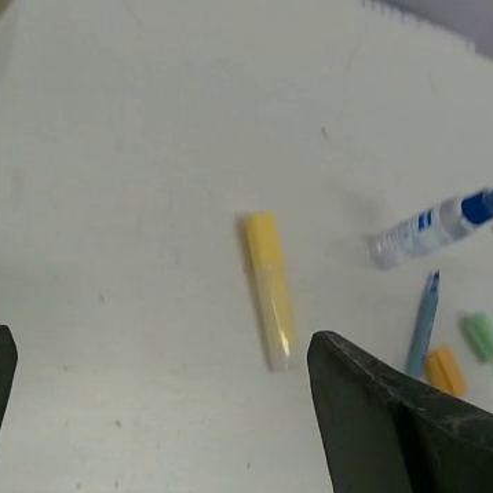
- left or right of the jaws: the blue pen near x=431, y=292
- right
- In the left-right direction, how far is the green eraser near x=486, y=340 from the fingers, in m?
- 0.271 meters right
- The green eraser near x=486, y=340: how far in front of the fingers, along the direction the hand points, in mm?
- 174 millimeters
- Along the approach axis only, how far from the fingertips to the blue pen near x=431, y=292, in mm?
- 207 millimeters
